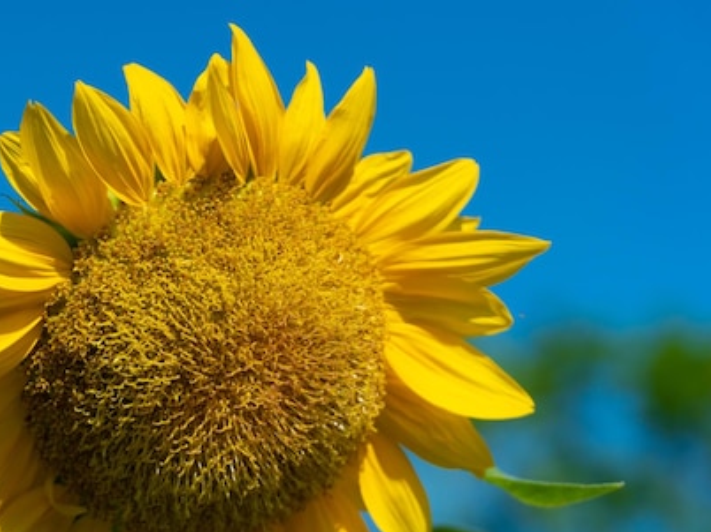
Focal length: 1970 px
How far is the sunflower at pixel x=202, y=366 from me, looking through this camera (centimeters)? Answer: 55.1 cm.
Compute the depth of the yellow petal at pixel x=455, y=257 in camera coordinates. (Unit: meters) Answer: 0.572 m.
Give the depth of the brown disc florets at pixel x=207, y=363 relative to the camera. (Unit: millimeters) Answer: 551 mm.
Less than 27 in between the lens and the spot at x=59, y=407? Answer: Yes.
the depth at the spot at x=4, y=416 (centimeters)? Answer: 56.7 cm.
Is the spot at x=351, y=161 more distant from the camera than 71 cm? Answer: No.
